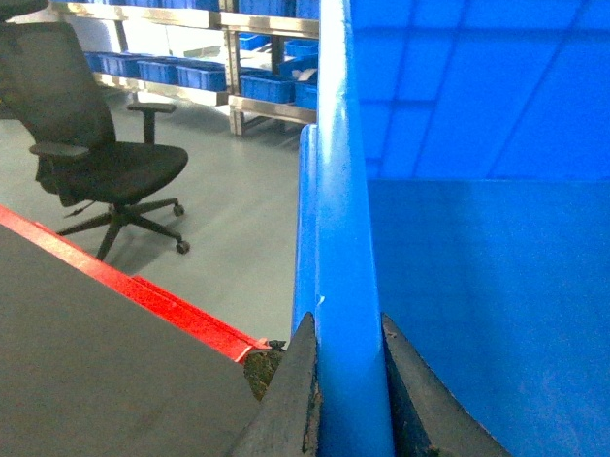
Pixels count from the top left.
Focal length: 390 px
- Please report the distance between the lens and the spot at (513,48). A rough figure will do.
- 23cm
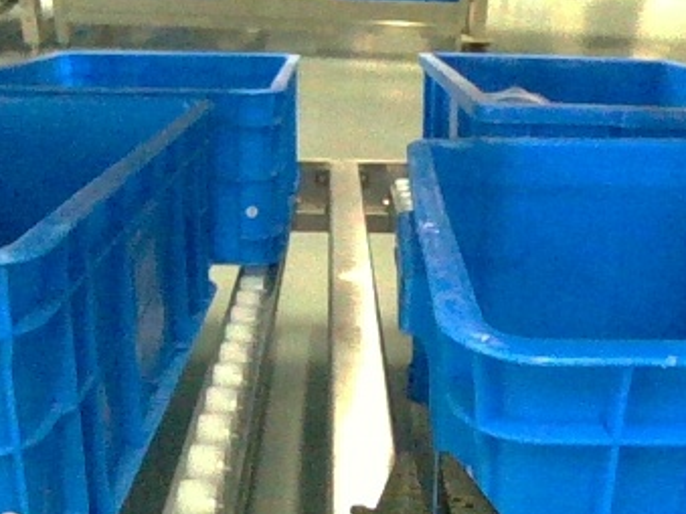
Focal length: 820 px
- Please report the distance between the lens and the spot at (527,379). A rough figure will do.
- 24cm
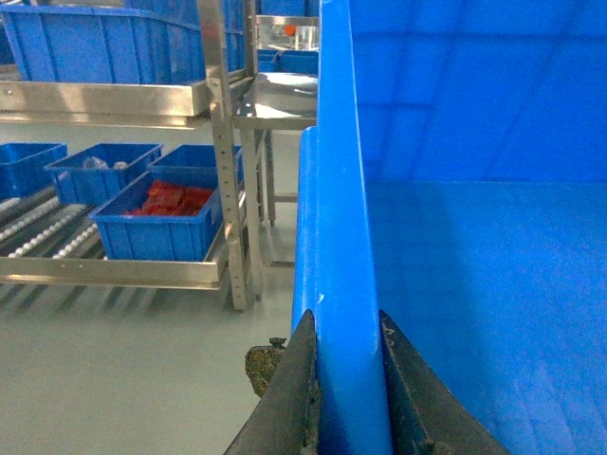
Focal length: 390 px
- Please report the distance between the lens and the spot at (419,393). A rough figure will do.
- 7cm
